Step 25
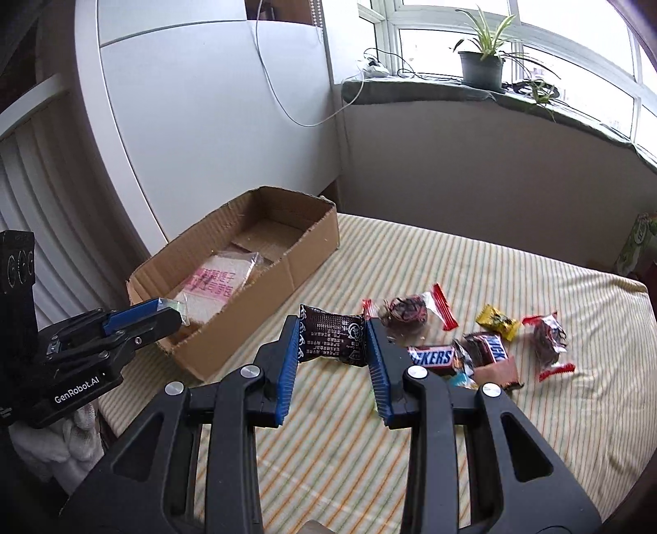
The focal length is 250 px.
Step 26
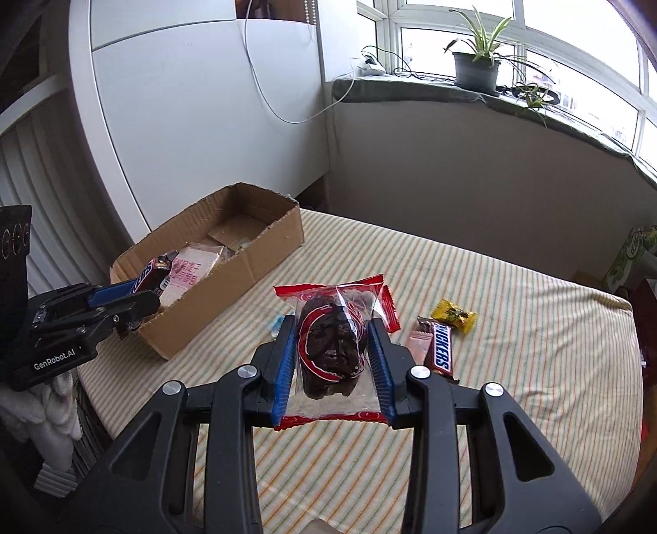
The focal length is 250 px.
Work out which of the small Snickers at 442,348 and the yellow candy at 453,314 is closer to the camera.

the small Snickers

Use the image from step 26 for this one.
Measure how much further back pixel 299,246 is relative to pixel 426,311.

0.094 m

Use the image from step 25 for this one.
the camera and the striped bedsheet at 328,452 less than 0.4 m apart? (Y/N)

Y

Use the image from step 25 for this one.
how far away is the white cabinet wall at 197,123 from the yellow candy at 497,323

0.510 m

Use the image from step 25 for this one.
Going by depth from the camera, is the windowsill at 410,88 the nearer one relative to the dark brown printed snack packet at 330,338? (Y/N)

N

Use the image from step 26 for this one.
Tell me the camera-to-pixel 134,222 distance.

0.320 m

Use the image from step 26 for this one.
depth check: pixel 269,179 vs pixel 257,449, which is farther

pixel 269,179

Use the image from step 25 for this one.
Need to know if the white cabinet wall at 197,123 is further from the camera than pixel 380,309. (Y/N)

Y

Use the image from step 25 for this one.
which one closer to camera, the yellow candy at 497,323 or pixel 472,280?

the yellow candy at 497,323

